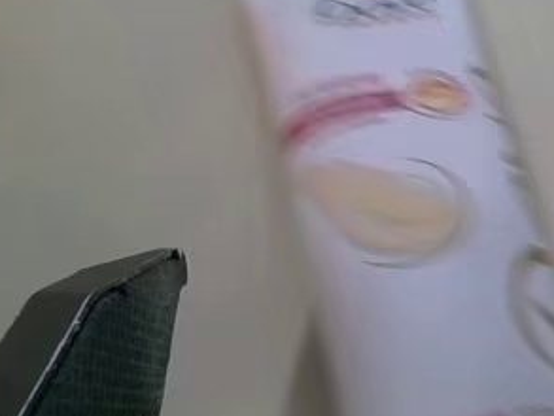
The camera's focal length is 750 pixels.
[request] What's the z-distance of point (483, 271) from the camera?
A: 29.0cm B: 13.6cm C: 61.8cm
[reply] B
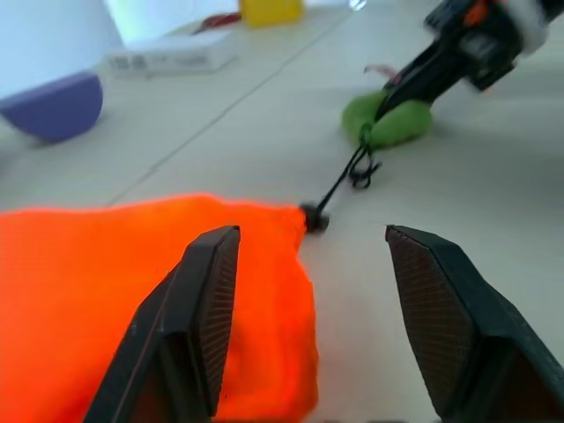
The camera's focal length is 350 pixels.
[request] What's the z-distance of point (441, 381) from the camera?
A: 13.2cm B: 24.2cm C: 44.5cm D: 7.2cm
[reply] D
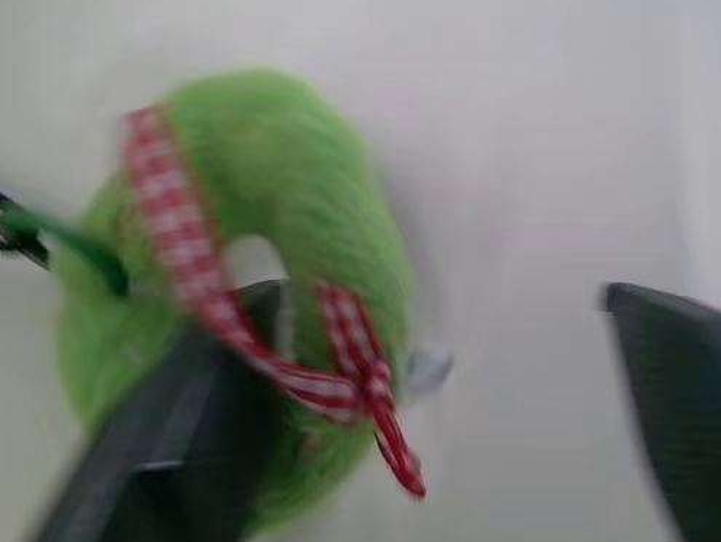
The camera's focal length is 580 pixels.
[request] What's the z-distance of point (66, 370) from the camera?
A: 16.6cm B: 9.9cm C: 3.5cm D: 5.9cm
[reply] B
